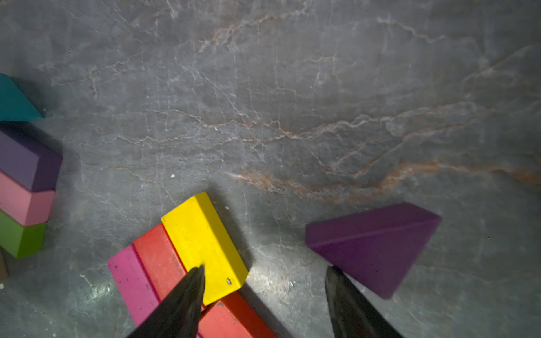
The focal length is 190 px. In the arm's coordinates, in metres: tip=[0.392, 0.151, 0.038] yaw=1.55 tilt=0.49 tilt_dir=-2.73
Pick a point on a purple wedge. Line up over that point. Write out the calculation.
Purple wedge: at (371, 246)
Where the gripper would land: (275, 250)
Gap right in the picture ~ 0.048 m
Gap up in the picture ~ 0.020 m
Picture right, in the arm's axes = (cos(yaw), sin(yaw)) = (cos(1.55), sin(1.55)) = (0.021, 1.000)
Picture up, in the arm's axes = (-sin(yaw), cos(yaw)) = (-1.000, 0.021)
Move = gap right * picture right + gap up * picture up = 0.048 * (0.021, 1.000) + 0.020 * (-1.000, 0.021) = (-0.019, 0.048) m
New position = tip + move = (0.392, 0.151) + (-0.019, 0.048) = (0.373, 0.199) m
Length of the move = sqrt((-0.019)**2 + 0.048**2) = 0.052 m
Already lined up (within 0.02 m)? 0.052 >= 0.02, so no
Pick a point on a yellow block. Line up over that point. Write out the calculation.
Yellow block: at (201, 246)
Where the gripper would land: (275, 250)
Gap right in the picture ~ -0.045 m
Gap up in the picture ~ 0.004 m
Picture right, in the arm's axes = (cos(yaw), sin(yaw)) = (cos(1.55), sin(1.55)) = (0.021, 1.000)
Picture up, in the arm's axes = (-sin(yaw), cos(yaw)) = (-1.000, 0.021)
Move = gap right * picture right + gap up * picture up = -0.045 * (0.021, 1.000) + 0.004 * (-1.000, 0.021) = (-0.005, -0.045) m
New position = tip + move = (0.392, 0.151) + (-0.005, -0.045) = (0.387, 0.106) m
Length of the move = sqrt((-0.005)**2 + (-0.045)**2) = 0.045 m
Already lined up (within 0.02 m)? 0.045 >= 0.02, so no
